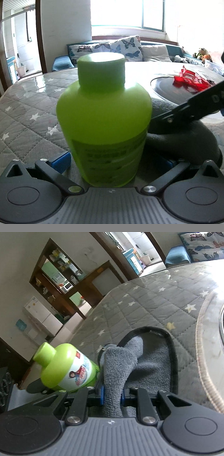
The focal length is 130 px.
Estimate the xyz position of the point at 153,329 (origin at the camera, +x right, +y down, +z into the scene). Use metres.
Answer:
(0.078, -0.028, 0.231)

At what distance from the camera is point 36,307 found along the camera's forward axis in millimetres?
3543

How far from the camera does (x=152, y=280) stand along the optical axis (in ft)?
1.39

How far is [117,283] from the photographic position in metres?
2.48

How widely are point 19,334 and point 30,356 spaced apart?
2.923 feet

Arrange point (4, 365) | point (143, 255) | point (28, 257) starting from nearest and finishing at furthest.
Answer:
point (28, 257)
point (4, 365)
point (143, 255)

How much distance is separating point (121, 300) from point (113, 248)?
7.514ft

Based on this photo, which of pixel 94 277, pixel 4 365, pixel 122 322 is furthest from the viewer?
pixel 4 365

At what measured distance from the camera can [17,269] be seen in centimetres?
275.3

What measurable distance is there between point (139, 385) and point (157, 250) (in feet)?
7.22

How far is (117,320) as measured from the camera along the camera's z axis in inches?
14.40

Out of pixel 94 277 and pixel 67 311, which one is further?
pixel 67 311

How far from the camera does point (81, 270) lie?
258.7 cm

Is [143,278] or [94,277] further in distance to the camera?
[94,277]

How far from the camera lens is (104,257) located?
6.884 ft

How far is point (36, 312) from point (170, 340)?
4.32m

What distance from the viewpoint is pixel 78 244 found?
202.9 cm

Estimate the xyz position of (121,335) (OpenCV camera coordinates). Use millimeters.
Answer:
(22, -19, 299)

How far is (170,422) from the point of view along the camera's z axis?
4.8cm

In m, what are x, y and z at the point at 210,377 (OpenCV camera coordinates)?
(0.123, 0.039, 0.121)

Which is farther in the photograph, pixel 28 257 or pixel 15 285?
pixel 15 285

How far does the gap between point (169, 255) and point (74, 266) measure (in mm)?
2515

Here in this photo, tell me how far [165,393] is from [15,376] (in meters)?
4.85
